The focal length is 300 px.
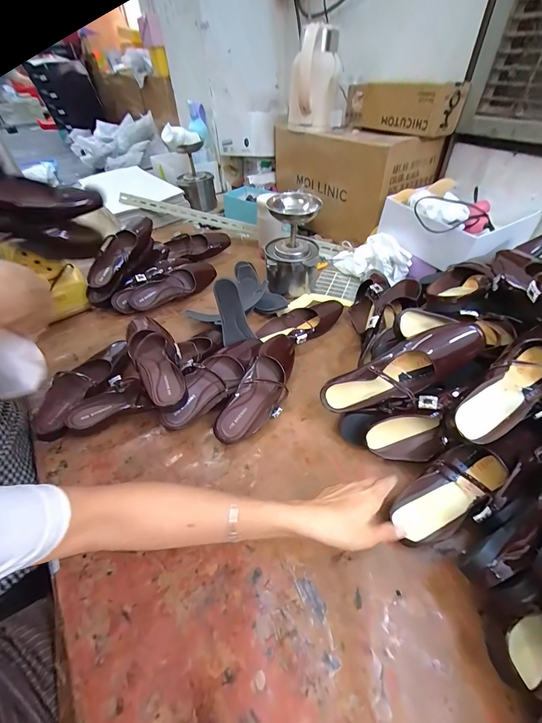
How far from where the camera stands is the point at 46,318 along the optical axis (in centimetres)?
78.6

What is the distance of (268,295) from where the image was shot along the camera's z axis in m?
0.796

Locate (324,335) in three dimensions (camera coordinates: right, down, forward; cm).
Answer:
(12.4, -6.2, 70.8)

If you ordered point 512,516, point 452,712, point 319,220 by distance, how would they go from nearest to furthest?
point 452,712 < point 512,516 < point 319,220

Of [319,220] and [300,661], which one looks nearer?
[300,661]

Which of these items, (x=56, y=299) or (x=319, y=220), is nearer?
(x=56, y=299)

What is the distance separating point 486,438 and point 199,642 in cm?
42.6

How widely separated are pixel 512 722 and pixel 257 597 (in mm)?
269

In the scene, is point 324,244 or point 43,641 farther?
point 324,244

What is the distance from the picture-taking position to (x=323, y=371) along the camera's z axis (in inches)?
24.25

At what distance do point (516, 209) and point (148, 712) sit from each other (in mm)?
1175

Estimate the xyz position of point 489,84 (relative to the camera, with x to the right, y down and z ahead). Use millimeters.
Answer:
(539, -681, 744)

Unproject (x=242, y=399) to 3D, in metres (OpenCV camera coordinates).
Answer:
(-0.051, 0.069, 0.542)

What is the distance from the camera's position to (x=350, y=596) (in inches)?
14.35

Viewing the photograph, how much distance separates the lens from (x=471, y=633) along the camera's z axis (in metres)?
0.337

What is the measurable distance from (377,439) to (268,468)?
17.7cm

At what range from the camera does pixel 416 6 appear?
89.4 centimetres

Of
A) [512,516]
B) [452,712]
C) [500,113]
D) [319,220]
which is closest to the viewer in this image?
[452,712]

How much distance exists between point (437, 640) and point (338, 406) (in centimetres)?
30.0

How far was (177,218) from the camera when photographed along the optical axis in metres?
1.131

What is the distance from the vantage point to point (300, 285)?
0.811 m

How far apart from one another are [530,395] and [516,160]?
2.308 feet

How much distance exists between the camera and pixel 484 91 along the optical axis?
75.4 centimetres
